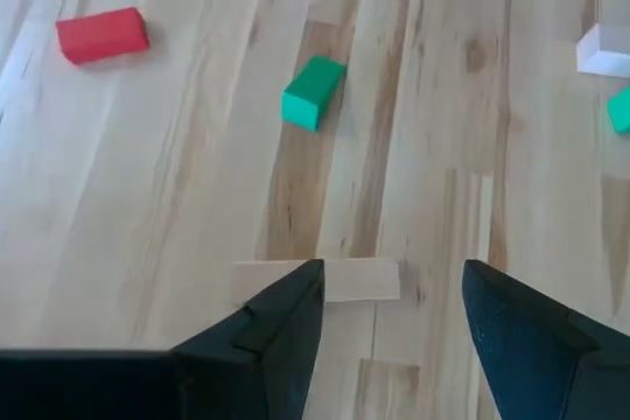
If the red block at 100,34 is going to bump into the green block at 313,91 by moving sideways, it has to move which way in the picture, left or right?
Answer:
right
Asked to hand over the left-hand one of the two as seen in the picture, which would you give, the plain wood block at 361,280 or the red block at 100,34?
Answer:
the red block
